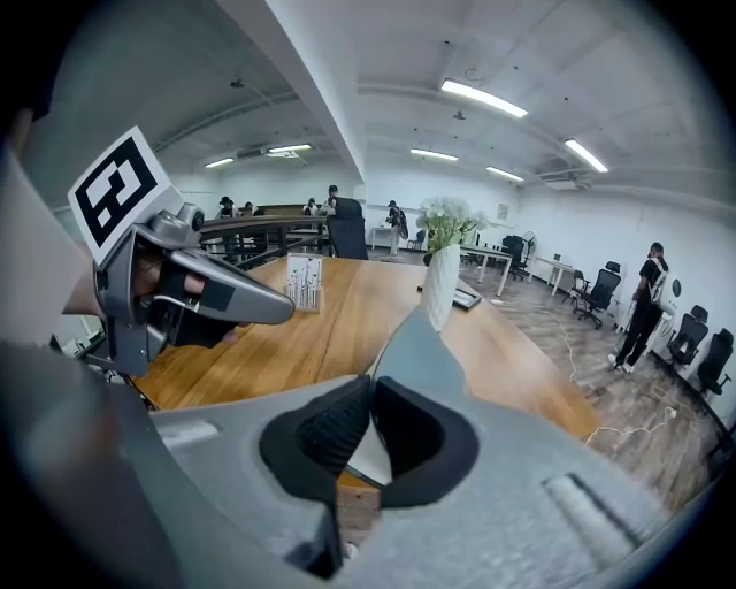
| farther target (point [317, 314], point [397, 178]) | Point [397, 178]. |
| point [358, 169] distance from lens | 3.6 meters. |
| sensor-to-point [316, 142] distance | 3.9 meters. |
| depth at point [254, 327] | 0.3 meters. |
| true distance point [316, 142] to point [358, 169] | 1.8 meters. |
